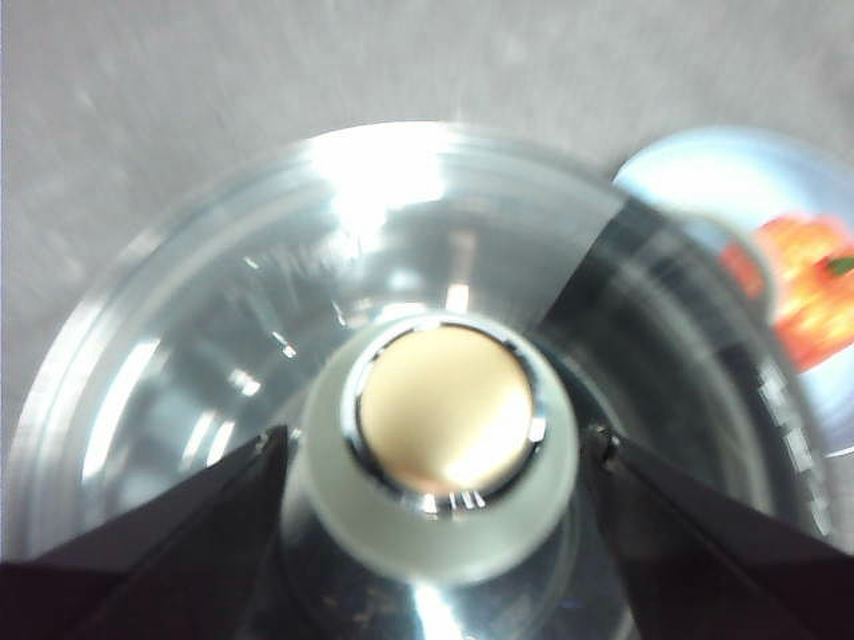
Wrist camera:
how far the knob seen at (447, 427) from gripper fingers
I'd put it at 0.4 centimetres.
